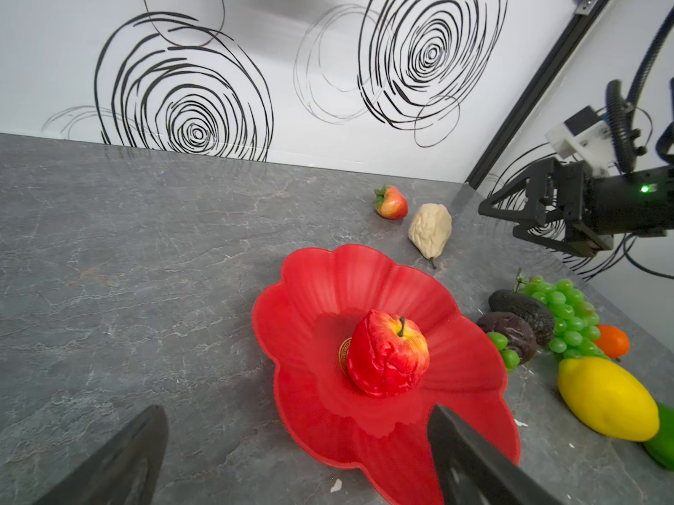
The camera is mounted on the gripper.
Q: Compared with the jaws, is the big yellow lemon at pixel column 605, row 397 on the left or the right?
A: right
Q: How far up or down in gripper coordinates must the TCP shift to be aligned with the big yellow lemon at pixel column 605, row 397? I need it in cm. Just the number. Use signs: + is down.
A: 17.1
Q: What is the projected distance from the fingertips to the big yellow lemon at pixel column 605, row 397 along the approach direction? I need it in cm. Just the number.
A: 14.0
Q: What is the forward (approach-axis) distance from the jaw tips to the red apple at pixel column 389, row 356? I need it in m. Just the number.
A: 0.119
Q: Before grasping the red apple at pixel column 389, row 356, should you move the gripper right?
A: yes
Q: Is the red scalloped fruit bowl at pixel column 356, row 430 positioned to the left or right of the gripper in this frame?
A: right
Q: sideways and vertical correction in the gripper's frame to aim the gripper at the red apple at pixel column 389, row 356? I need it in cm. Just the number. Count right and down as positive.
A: [8.1, 9.3]
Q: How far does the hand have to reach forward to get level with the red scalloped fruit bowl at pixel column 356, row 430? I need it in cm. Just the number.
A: 9.7
